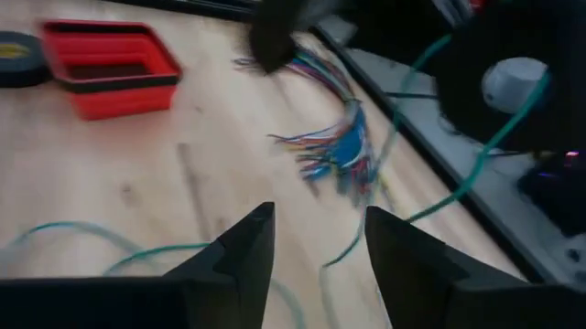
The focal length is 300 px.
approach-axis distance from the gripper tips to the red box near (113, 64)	0.29 meters
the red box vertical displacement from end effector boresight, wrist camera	up: 0.05 meters
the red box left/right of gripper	left
